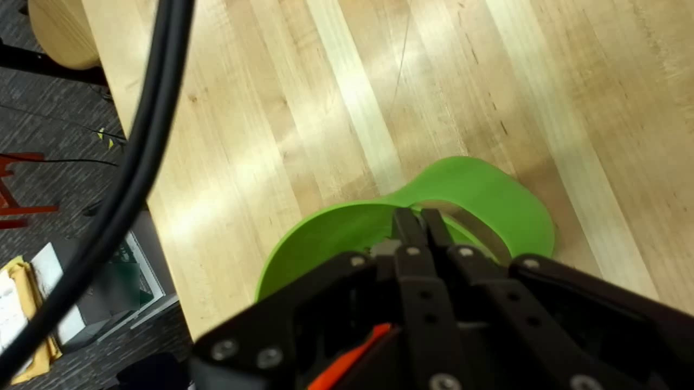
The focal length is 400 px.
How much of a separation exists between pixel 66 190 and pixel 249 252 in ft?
5.81

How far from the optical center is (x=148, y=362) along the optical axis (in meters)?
1.39

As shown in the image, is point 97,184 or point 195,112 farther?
point 97,184

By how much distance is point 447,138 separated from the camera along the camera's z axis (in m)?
0.32

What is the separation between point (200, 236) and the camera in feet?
1.38

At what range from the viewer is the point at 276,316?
95mm

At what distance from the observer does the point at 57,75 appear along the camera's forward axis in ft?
3.97

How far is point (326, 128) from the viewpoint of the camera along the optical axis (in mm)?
358

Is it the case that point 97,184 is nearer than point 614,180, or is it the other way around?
point 614,180

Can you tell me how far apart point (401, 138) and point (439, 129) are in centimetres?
3.2

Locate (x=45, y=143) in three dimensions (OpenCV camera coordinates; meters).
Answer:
(-1.356, -0.230, 1.787)

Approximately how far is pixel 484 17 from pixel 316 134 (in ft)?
0.55

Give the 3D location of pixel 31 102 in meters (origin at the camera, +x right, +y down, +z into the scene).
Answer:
(-1.430, -0.421, 1.804)

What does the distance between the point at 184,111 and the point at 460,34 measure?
0.927 ft

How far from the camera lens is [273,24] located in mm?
370

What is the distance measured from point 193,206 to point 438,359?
1.282ft

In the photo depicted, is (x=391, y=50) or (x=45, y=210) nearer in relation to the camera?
(x=391, y=50)

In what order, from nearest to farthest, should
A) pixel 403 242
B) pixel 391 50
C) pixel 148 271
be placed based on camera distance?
pixel 403 242
pixel 391 50
pixel 148 271

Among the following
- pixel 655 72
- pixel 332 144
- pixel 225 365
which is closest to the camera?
pixel 225 365

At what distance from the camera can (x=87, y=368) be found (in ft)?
6.01

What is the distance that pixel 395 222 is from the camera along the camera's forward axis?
15.9 cm

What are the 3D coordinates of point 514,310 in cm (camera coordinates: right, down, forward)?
(3.9, 2.7, 9.3)

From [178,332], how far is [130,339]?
281 millimetres
